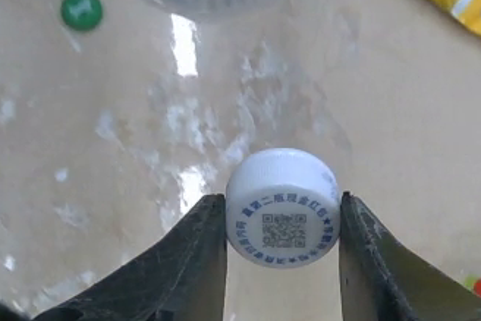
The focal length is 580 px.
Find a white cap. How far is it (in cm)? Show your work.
Pixel: (282, 208)
Opposite edges: (283, 148), (283, 267)
Size in pixels = 267 − 148 = 119 px
Actual size ≈ 3.1 cm
Depth = focal length × actual size / size in pixels = 580 × 3.1 / 119 = 15.1 cm
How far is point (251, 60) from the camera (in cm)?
47.4
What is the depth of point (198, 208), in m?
0.135
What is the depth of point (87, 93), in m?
0.432
